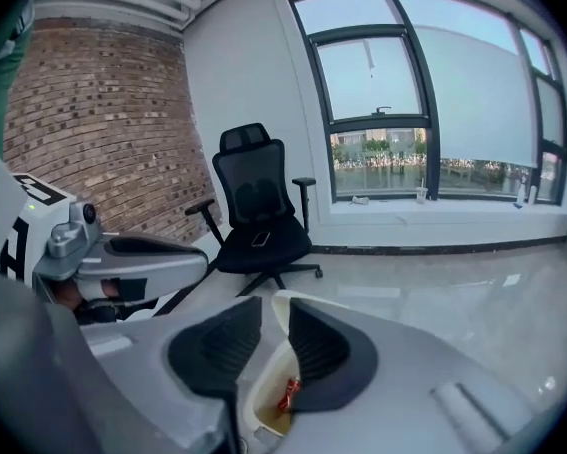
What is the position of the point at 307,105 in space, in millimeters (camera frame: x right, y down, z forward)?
(168, -814, 842)

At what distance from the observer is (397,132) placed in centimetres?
94.2

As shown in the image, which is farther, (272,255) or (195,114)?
(195,114)

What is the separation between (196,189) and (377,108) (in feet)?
5.530

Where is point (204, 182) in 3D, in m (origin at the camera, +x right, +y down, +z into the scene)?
(-0.761, -0.431, 1.314)

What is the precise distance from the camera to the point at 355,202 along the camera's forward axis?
1228 mm

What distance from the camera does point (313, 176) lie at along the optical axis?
105.9cm

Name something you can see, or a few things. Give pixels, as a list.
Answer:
- red scrap [290,395]

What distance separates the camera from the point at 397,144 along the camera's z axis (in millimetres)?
988

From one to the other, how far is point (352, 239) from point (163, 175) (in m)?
1.580

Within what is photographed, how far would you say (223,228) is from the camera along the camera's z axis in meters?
1.584

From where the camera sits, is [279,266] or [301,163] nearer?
[279,266]

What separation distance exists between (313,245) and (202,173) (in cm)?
124.0

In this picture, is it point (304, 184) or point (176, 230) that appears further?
point (176, 230)

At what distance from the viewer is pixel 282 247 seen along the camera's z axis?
2.441 feet

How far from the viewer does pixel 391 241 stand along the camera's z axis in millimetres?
1049

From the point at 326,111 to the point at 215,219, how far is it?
144.2cm

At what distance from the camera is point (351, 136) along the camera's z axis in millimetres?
1094
